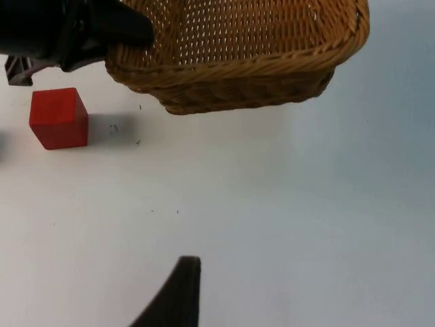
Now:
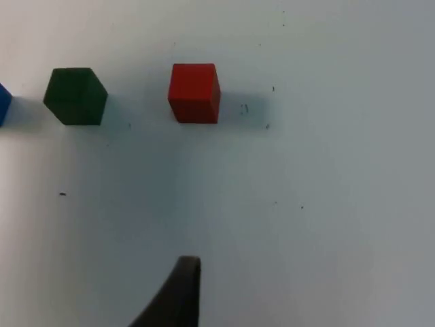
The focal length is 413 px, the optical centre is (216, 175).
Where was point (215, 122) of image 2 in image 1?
[85, 144]
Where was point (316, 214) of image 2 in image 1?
[192, 216]
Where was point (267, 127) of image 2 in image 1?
[138, 143]
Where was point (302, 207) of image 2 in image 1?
[179, 212]
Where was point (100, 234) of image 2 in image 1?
out of view
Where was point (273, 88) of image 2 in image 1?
[140, 106]
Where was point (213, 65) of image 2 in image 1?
[74, 88]
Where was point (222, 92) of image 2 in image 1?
[89, 114]
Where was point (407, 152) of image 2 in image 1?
[264, 150]
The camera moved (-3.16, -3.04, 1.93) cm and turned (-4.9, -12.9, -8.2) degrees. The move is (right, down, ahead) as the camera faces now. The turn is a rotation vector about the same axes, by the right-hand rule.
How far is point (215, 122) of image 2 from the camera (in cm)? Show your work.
Match in image 1: (85, 144)
Lens distortion: small
With the camera's turn undone = (85, 144) rotated by (4.9, 12.9, 8.2) degrees = (189, 99)
Disparity in x = 189 - 215 = -26 px
Pixels from centre = 189 - 216 = -27 px
Depth = (focal length · move right - pixels from centre · move ahead) / disparity = (413 · (-3.16) - (-27) · 1.93) / (-26) = (-1305.08 - (-52.11)) / (-26) = -1252.97 / (-26) = 48.2 cm
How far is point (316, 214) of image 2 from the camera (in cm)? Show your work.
Match in image 1: (192, 216)
Lens distortion: small
With the camera's turn undone = (192, 216) rotated by (4.9, 12.9, 8.2) degrees = (282, 184)
Disparity in x = 282 - 316 = -34 px
Pixels from centre = 282 - 216 = 66 px
Depth = (focal length · move right - pixels from centre · move ahead) / disparity = (413 · (-3.16) - 66 · 1.93) / (-34) = (-1305.08 - 127.38) / (-34) = -1432.46 / (-34) = 42.1 cm
